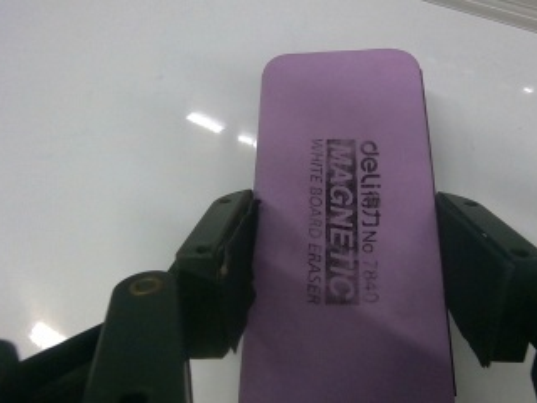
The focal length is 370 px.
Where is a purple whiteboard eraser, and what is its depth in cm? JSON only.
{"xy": [348, 341], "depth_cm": 7.9}
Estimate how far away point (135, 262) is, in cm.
12.7
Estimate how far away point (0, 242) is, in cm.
13.3
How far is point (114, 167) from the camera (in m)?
0.140
